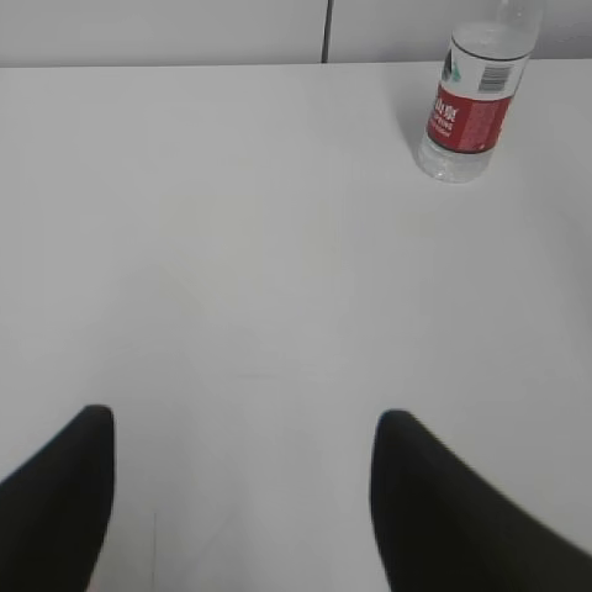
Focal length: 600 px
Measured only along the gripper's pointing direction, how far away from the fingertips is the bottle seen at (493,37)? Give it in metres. roughly 0.388m
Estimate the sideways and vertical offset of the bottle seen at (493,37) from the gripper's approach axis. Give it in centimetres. 18.5cm right, then 7.5cm up
